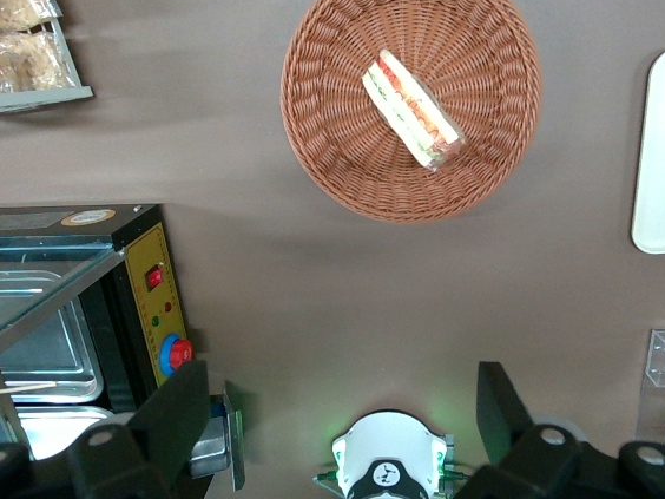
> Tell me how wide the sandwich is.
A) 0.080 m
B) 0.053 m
B
